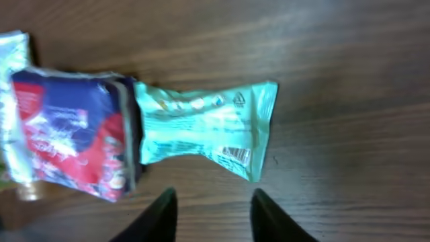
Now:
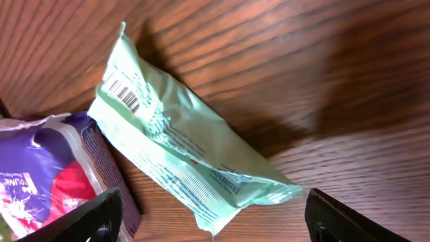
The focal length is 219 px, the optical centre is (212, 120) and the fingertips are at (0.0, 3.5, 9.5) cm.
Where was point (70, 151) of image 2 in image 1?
[119, 104]
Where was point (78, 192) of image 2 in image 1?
[118, 134]
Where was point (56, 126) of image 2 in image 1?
[113, 82]
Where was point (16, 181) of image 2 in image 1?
[70, 116]
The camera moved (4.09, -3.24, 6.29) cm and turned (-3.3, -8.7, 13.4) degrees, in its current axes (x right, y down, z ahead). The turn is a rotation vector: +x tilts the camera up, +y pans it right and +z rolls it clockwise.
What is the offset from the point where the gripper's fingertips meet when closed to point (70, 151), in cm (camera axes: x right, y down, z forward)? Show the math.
In image 1: (119, 104)
Lens distortion: small
With the camera's turn undone = (119, 104) rotated by (3.3, 8.7, -13.4) degrees = (153, 110)
Parallax in x = 153 - 70 = 83 px
Pixels from centre = 153 - 212 = -59 px
Depth = (focal length · move right - pixels from centre · move ahead) / parallax = (219 · 4.09 - (-59) · 6.29) / 83 = (895.71 - (-371.11)) / 83 = 1266.82 / 83 = 15.3 cm
Right of the camera ≈ -10.1 cm
Down from the camera ≈ 2.2 cm
From the fingertips = (right, down, depth) - fingertips = (-10.1, 2.2, 15.3) - (0.0, 3.5, 9.5) = (-10.1, -1.3, 5.8) cm
Between the fingers? no
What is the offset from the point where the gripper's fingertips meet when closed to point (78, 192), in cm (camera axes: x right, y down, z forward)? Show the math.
In image 1: (118, 134)
Lens distortion: small
With the camera's turn undone = (118, 134) rotated by (3.3, 8.7, -13.4) degrees = (159, 138)
Parallax in x = 159 - 78 = 81 px
Pixels from centre = 159 - 212 = -53 px
Depth = (focal length · move right - pixels from centre · move ahead) / parallax = (219 · 4.09 - (-53) · 6.29) / 81 = (895.71 - (-333.37)) / 81 = 1229.08 / 81 = 15.2 cm
Right of the camera = (x - centre x) · depth / focal length = (78 - 212) · 15.2 / 219 = -9.3 cm
Down from the camera = (y - centre y) · depth / focal length = (192 - 120) · 15.2 / 219 = 5.0 cm
From the fingertips = (right, down, depth) - fingertips = (-9.3, 5.0, 15.2) - (0.0, 3.5, 9.5) = (-9.3, 1.5, 5.7) cm
Between the fingers? no
